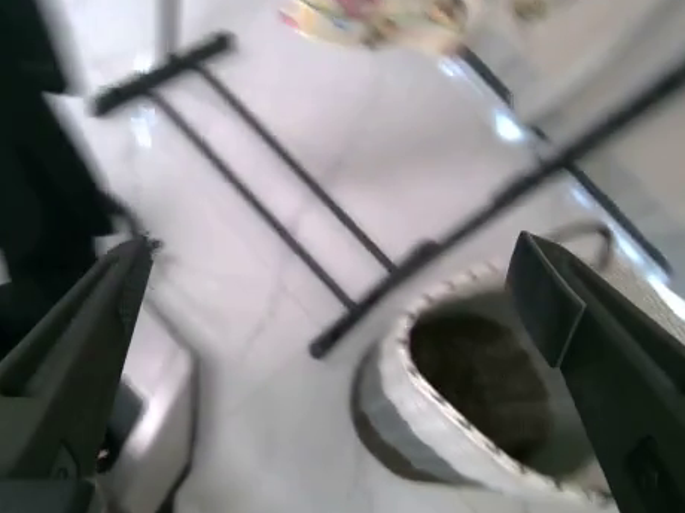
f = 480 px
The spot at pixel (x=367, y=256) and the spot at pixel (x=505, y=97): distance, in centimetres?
70.8 centimetres
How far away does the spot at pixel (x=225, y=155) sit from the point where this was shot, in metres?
1.103 metres
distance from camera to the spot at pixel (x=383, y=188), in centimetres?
122.9 centimetres
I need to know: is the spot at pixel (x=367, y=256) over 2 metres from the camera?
no
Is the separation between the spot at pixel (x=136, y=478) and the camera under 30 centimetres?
no
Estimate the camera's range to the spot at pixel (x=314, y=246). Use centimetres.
110.4 centimetres
